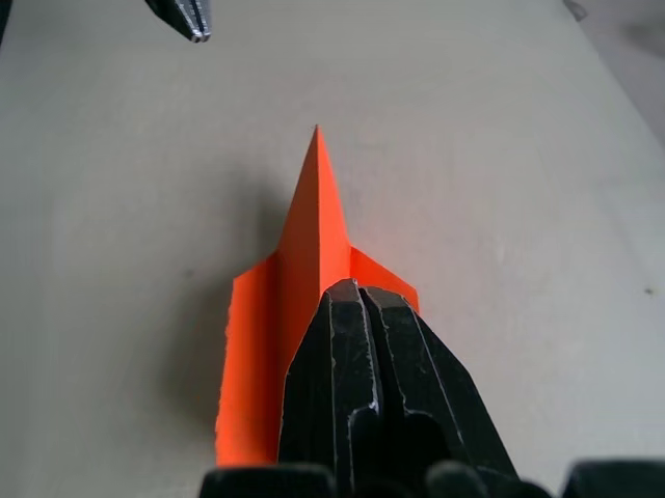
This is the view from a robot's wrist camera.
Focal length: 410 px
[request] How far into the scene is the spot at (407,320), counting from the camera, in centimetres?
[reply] 7.2 cm
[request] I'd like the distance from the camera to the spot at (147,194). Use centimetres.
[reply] 21.6 cm
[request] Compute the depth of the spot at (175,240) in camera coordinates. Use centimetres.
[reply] 20.5 cm
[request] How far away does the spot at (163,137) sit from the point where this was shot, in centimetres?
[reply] 23.5 cm
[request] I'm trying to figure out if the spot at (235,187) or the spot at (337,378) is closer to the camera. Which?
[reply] the spot at (337,378)
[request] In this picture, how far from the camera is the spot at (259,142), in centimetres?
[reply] 23.7 cm
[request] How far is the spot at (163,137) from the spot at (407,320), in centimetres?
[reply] 21.2 cm
